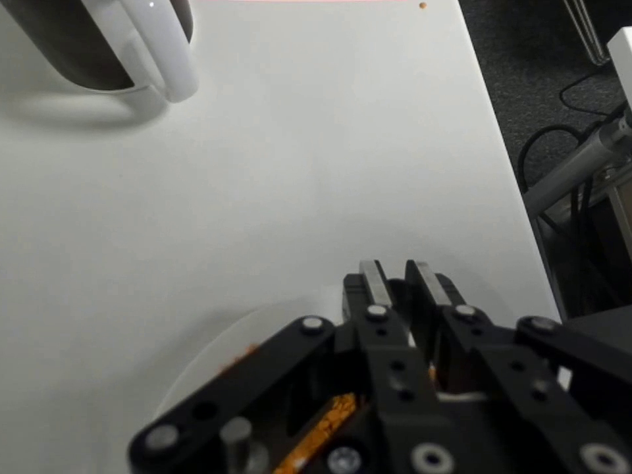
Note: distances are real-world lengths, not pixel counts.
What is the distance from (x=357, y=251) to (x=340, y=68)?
109 millimetres

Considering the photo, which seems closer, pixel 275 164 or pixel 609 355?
pixel 609 355

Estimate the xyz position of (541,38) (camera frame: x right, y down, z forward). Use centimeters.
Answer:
(64.5, -56.9, 136.7)

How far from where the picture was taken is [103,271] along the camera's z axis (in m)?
0.230

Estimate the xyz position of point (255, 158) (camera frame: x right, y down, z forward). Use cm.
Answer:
(-3.2, -4.1, 25.1)

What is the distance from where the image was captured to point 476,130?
25.9 cm

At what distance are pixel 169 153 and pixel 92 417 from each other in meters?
0.133

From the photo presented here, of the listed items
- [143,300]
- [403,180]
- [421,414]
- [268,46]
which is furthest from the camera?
[268,46]

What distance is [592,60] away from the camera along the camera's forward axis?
1.350 m

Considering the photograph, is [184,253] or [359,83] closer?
[184,253]

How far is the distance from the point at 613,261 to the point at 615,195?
0.344 ft

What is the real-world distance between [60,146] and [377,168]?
168 mm

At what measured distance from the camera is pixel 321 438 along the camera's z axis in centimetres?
18.8

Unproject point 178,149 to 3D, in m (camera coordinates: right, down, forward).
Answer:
(-0.073, -0.046, 0.252)

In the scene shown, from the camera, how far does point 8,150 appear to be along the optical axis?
250mm

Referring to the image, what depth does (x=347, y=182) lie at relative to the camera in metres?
0.248

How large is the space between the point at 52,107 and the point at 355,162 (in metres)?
0.168

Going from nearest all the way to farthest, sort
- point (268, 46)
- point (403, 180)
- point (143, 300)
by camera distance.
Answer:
point (143, 300) < point (403, 180) < point (268, 46)

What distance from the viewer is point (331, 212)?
242 millimetres

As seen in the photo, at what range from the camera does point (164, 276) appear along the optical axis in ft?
0.753

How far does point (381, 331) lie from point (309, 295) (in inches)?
3.54

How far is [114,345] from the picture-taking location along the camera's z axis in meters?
0.218
